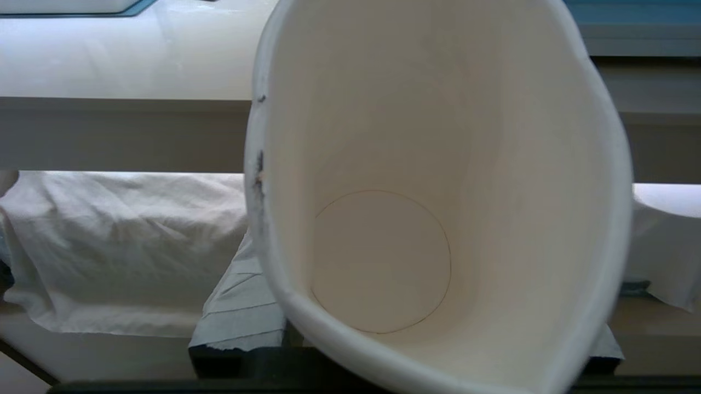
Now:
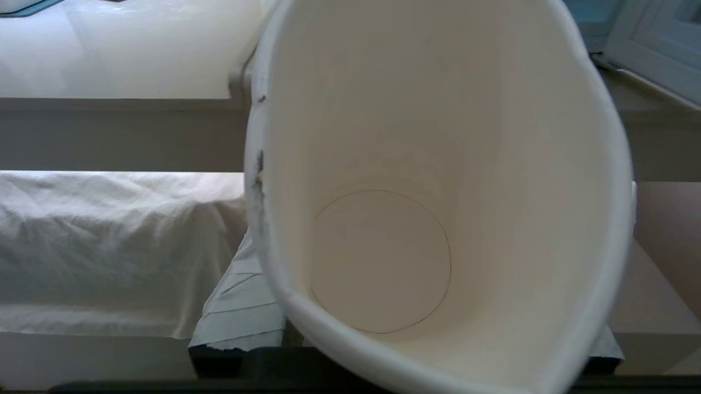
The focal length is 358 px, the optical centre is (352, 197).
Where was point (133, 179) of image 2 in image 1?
[220, 180]
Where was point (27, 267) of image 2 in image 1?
[114, 268]
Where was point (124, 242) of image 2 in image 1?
[217, 244]
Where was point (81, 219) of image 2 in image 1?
[173, 220]
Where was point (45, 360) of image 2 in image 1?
[120, 361]
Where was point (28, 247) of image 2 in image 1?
[118, 247]
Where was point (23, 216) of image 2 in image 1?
[115, 217]
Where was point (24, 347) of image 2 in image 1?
[105, 347]
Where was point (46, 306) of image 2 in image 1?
[132, 307]
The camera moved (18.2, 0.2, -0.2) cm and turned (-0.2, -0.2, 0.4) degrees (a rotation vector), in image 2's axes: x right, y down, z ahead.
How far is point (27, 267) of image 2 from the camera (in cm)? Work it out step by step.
In image 1: (114, 268)
Lens distortion: small
Corrected for the turn = (114, 268) rotated by (0.2, 0.2, -0.4) degrees = (116, 268)
Disparity in x = 116 − 27 = 89 px
Pixels from centre = 116 − 352 = -236 px
Depth = (focal length × move right − pixels from centre × move ahead) ÷ disparity = (358 × 18.2 − (-236) × (-0.2)) ÷ 89 = (6515.6 − 47.2) ÷ 89 = 6468.4 ÷ 89 = 72.7 cm
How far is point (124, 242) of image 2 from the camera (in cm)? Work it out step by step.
In image 1: (217, 244)
Lens distortion: small
Corrected for the turn = (217, 244) rotated by (0.2, 0.2, -0.4) degrees = (219, 244)
Disparity in x = 219 − 124 = 95 px
Pixels from centre = 219 − 352 = -133 px
Depth = (focal length × move right − pixels from centre × move ahead) ÷ disparity = (358 × 18.2 − (-133) × (-0.2)) ÷ 95 = (6515.6 − 26.6) ÷ 95 = 6489 ÷ 95 = 68.3 cm
